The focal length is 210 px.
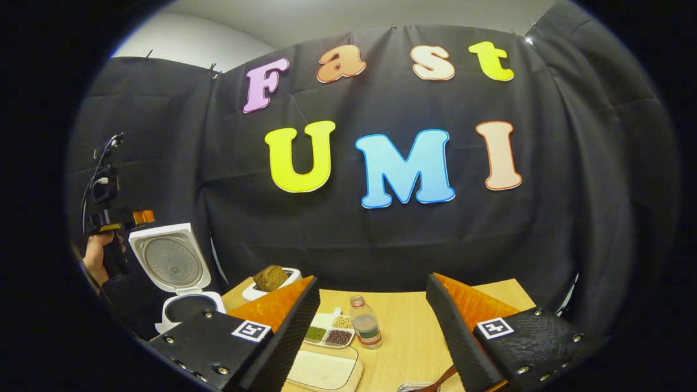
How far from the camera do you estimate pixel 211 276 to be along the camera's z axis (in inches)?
36.66

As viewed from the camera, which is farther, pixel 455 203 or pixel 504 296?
pixel 455 203

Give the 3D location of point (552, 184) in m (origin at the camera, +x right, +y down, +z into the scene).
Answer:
(0.851, -0.047, 0.568)

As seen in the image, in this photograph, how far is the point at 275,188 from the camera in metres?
0.922

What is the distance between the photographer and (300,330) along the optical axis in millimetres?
92

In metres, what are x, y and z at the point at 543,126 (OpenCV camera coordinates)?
(0.843, -0.348, 0.569)

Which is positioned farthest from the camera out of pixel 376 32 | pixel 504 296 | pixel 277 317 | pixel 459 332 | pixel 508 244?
pixel 376 32

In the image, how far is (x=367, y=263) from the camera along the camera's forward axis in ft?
2.792

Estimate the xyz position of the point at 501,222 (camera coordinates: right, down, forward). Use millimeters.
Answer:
(604, 127, 672)

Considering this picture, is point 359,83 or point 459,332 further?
point 359,83

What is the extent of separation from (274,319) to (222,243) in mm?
1126

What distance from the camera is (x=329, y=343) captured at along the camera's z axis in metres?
0.466

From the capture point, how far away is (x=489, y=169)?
685 mm

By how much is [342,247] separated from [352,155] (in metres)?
0.446

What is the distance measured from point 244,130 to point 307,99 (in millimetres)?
347

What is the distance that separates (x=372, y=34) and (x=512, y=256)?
4.593 ft

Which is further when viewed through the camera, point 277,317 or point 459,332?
point 277,317

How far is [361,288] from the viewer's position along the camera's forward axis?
0.866 meters

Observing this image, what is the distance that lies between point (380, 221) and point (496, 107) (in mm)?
757

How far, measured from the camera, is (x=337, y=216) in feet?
2.886

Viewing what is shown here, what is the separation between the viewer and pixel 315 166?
0.887m

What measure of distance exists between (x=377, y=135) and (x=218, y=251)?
1.085 meters

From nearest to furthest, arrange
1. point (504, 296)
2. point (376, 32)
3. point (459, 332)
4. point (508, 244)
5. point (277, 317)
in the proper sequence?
point (459, 332) → point (277, 317) → point (504, 296) → point (508, 244) → point (376, 32)
